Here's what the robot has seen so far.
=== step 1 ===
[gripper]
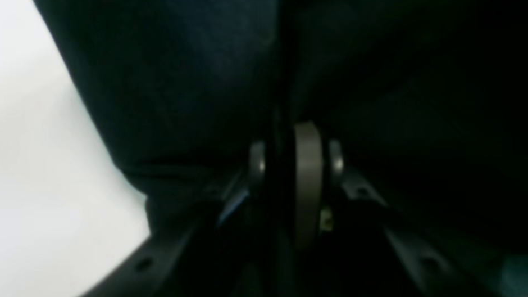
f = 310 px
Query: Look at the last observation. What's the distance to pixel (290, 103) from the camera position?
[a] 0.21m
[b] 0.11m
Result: b
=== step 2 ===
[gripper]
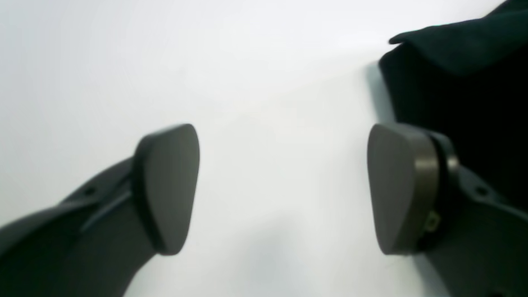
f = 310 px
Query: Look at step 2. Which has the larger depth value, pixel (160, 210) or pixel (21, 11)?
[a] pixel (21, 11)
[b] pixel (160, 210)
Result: a
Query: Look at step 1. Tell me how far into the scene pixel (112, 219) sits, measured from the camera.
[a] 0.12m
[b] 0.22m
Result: a
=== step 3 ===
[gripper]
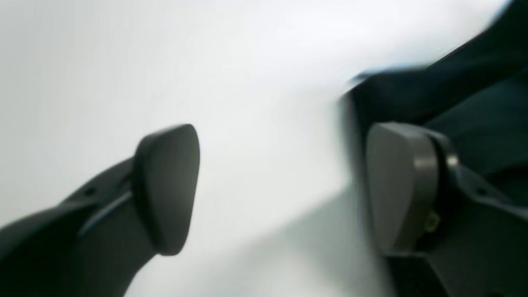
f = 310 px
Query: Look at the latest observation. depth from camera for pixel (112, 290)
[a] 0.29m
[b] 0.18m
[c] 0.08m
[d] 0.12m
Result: c
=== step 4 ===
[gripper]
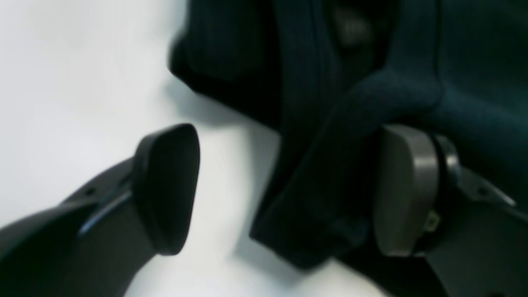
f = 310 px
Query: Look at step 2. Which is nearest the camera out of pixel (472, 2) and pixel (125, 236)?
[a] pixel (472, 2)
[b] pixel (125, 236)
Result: b
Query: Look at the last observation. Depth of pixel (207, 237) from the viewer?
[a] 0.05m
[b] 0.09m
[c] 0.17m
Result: c
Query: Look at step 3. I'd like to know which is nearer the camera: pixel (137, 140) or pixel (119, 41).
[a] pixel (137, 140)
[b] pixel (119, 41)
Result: a
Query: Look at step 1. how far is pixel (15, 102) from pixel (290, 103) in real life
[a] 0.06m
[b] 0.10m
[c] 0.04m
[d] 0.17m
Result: b
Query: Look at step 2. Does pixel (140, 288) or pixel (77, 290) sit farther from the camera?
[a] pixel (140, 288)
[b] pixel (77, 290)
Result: a
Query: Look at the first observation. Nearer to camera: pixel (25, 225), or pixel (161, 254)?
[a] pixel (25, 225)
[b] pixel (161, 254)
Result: b
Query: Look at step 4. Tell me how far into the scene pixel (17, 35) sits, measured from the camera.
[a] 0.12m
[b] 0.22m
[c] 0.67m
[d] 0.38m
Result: b
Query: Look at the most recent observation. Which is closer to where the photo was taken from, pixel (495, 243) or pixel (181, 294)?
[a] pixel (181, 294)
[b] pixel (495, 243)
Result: b
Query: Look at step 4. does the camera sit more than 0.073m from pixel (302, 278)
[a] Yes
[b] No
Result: a
